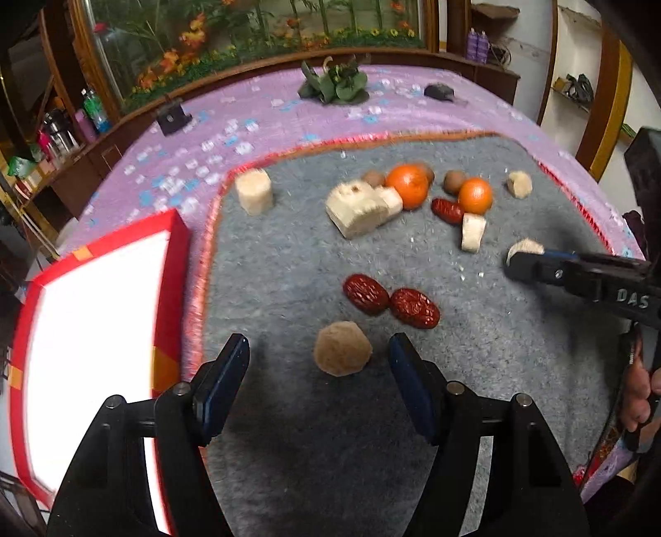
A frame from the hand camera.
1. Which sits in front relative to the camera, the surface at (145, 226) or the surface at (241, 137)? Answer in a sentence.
Looking at the surface at (145, 226) and the surface at (241, 137), the camera sits closer to the surface at (145, 226).
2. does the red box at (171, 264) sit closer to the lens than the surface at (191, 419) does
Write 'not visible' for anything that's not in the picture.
No
